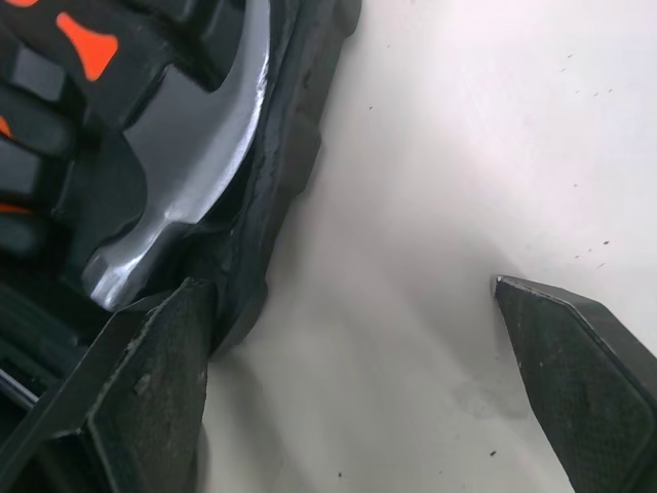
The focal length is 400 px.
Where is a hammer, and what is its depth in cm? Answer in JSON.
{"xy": [186, 175], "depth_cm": 9.5}
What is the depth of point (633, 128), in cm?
9.3
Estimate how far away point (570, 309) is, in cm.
7.1
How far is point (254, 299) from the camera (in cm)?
9.9
